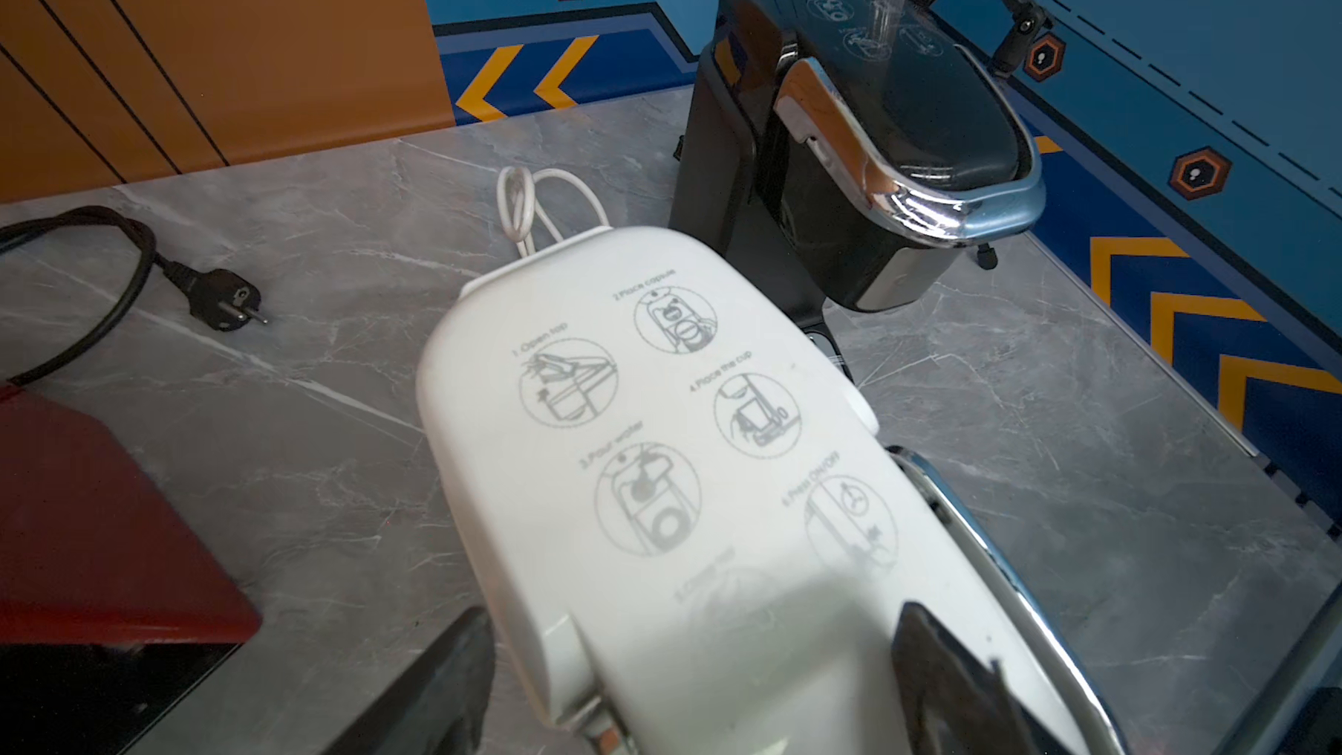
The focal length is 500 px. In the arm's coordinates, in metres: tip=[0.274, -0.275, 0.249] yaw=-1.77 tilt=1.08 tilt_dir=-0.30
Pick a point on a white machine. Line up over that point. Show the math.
White machine: at (705, 540)
Spot straight below the gripper: (696, 631)
Error right in the image ≈ 0.001 m
Error up in the image ≈ 0.015 m
Image right, in the arm's axes = (cos(yaw), sin(yaw)) = (cos(-1.77), sin(-1.77)) = (-0.198, -0.980)
Image up, in the arm's axes = (-sin(yaw), cos(yaw)) = (0.980, -0.198)
Move = error right × image right + error up × image up = 0.001 × (-0.198, -0.980) + 0.015 × (0.980, -0.198) = (0.015, -0.004) m
New position = tip + move = (0.274, -0.275) + (0.015, -0.004) = (0.289, -0.279) m
Distance to move = √(0.015² + (-0.004)²) = 0.016 m
Already lined up (within 0.02 m)? 0.016 < 0.02, so yes
